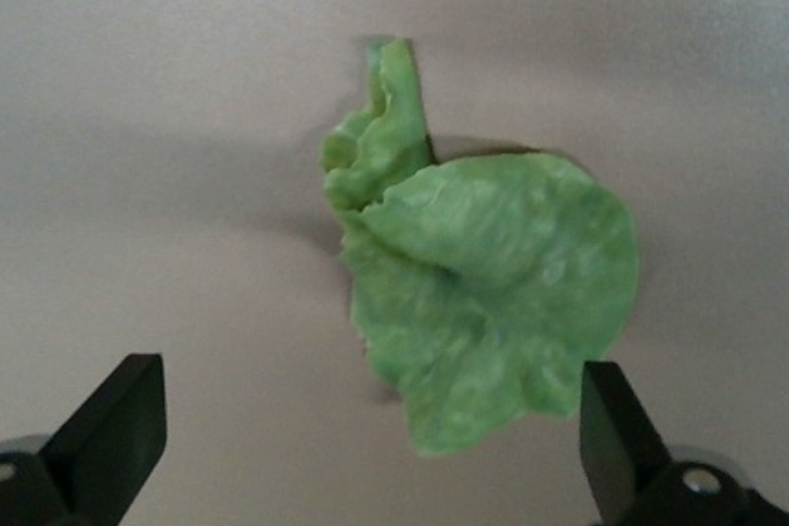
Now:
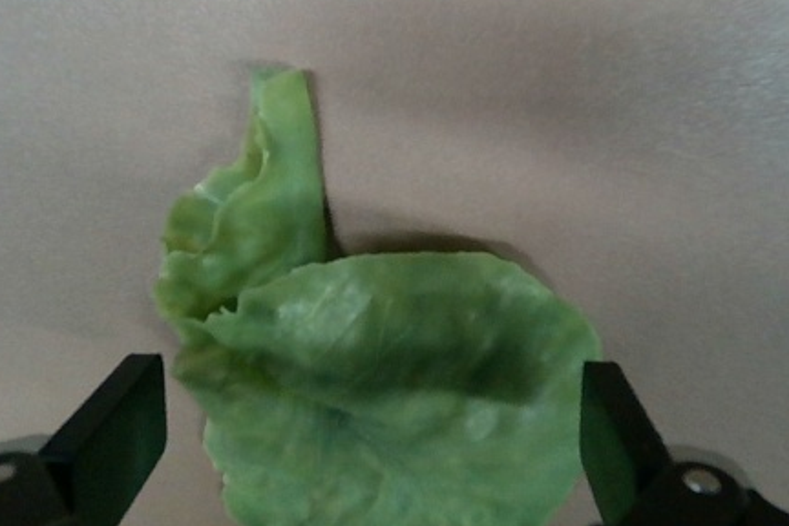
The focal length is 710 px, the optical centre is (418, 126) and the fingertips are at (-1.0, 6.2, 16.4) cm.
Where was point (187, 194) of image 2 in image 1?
[331, 133]
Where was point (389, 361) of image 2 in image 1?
[486, 233]
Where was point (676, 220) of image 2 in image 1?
[680, 121]
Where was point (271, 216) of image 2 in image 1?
[394, 141]
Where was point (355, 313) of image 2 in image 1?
[460, 199]
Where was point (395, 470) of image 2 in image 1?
[495, 313]
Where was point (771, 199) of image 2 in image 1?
[747, 99]
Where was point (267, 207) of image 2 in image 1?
[391, 134]
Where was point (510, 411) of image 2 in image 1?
[573, 263]
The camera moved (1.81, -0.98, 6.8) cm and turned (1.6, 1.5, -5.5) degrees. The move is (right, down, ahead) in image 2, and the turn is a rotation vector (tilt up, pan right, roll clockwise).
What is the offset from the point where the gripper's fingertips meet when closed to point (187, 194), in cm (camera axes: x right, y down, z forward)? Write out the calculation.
Match in image 1: (331, 133)
Lens distortion: small
With the camera's turn undone = (331, 133) rotated by (-1.6, -1.5, 5.5) degrees = (311, 144)
Shift in x = 311 - 187 = 124 px
Pixels from centre = 311 - 418 = -107 px
Depth = (focal length × move right - pixels from centre × move ahead) / shift = (710 × 1.81 - (-107) × 6.8) / 124 = (1285.1 - (-727.6)) / 124 = 2012.7 / 124 = 16.2 cm
Right of the camera = (x - centre x) × depth / focal length = (187 - 418) × 16.2 / 710 = -5.3 cm
Down from the camera = (y - centre y) × depth / focal length = (194 - 126) × 16.2 / 710 = 1.6 cm
Offset = (right, down, depth) - fingertips = (-5.3, 1.6, 16.2) - (-1.0, 6.2, 16.4) = (-4.3, -4.6, -0.2) cm
Would the fingertips close on that exact spot? no
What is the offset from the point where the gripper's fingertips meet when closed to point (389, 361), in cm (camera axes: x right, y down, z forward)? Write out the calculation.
Match in image 1: (486, 233)
Lens distortion: small
With the camera's turn undone = (486, 233) rotated by (-1.6, -1.5, 5.5) degrees = (456, 258)
Shift in y = 258 - 361 = -103 px
Pixels from centre = 258 - 126 = 132 px
Depth = (focal length × move down - pixels from centre × move ahead) / shift = (710 × (-0.98) - 132 × 6.8) / (-103) = (-695.8 - 897.6) / (-103) = -1593.4 / (-103) = 15.5 cm
Right of the camera = (x - centre x) × depth / focal length = (389 - 418) × 15.5 / 710 = -0.6 cm
Down from the camera = (y - centre y) × depth / focal length = (361 - 126) × 15.5 / 710 = 5.1 cm
Offset = (right, down, depth) - fingertips = (-0.6, 5.1, 15.5) - (-1.0, 6.2, 16.4) = (0.4, -1.1, -0.9) cm
Would the fingertips close on that exact spot? maybe
